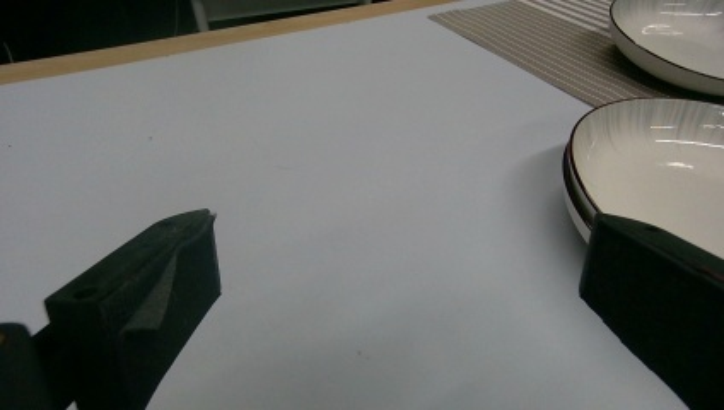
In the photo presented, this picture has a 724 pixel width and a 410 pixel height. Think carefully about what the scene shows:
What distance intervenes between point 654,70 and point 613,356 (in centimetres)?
29.5

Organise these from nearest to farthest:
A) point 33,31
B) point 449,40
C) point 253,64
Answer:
point 253,64 < point 449,40 < point 33,31

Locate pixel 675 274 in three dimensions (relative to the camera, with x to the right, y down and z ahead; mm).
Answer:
(58, 13, 69)

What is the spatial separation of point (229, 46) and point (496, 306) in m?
0.353

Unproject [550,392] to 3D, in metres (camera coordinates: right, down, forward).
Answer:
(0.080, 0.079, 0.157)

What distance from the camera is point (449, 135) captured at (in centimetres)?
28.3

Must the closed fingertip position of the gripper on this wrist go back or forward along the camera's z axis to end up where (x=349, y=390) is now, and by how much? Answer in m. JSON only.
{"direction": "forward", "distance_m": 0.040}

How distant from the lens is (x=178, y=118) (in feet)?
0.942

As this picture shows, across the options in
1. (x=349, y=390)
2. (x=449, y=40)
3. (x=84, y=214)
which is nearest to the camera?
(x=349, y=390)

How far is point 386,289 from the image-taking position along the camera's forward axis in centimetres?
18.9

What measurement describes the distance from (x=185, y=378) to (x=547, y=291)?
0.577 feet

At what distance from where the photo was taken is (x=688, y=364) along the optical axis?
6.7 centimetres

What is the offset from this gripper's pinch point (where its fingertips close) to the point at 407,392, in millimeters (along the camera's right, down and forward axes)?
(9, 70, 40)

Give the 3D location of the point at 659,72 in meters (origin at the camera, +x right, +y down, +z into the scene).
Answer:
(0.269, -0.120, 0.332)

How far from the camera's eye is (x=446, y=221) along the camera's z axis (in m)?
0.222

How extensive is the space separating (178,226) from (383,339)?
119mm

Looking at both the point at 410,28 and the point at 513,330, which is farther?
the point at 410,28

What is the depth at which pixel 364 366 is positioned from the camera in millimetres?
161

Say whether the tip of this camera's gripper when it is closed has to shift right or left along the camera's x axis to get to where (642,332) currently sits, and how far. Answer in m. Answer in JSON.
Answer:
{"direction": "right", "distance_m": 0.048}

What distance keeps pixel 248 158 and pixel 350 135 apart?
76 mm

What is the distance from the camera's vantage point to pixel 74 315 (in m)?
0.053

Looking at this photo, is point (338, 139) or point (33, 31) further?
point (33, 31)

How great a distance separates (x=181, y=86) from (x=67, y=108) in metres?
0.087

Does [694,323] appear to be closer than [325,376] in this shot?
Yes

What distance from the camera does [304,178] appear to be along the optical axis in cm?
24.4

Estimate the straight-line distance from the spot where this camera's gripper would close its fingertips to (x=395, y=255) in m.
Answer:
0.093

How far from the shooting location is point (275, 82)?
1.083 feet
